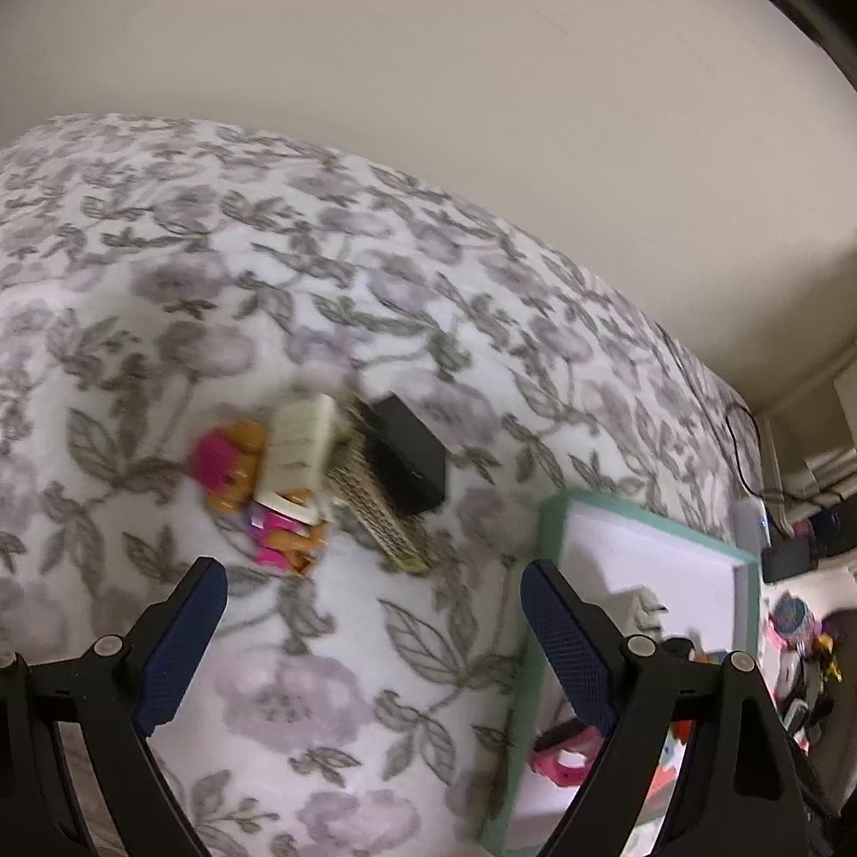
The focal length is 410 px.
If the black block near x=405, y=455 stays put and the pink-orange toy near x=229, y=465 is nudged sideways toward it, is the pink-orange toy near x=229, y=465 nudged left or right?
Answer: right
Which way, left or right, should the robot turn its wrist to bring the cream block near x=298, y=448 to the middle of the picture?
Answer: left
If the pink-orange toy near x=229, y=465 stays put and the gold studded bar near x=377, y=521 is nudged so they separate, which way is the gold studded bar near x=377, y=521 nudged, left or right, as the camera sees it?
Answer: right
